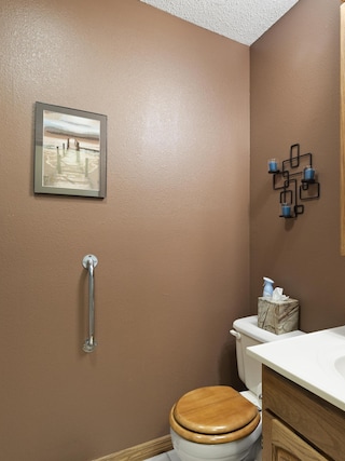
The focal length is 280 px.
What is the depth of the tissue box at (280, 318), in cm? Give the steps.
Edges: (257, 316), (299, 315)
Actual span ≈ 21.6 cm
Apparent span = √((299 - 257)² + (316 - 315)²) = 42 px
Depth = focal length · actual span / apparent span = 280 · 21.6 / 42 = 144.0 cm
